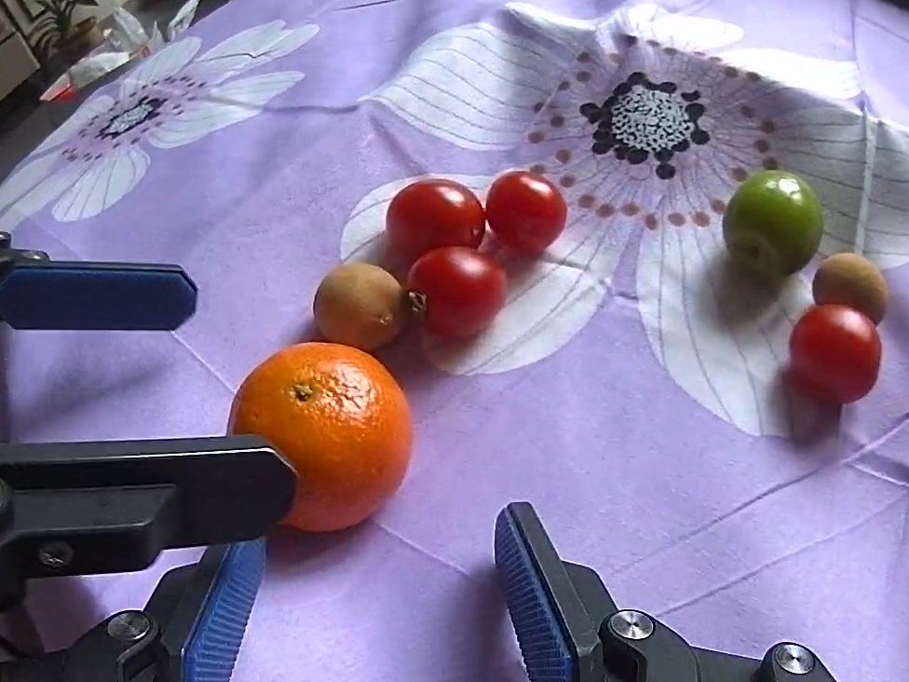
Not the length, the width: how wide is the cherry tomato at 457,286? My estimate is 2.6 centimetres.
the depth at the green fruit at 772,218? About 13.7 centimetres from the camera.
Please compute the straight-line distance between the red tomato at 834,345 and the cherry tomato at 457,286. Approximately 10.7 centimetres.
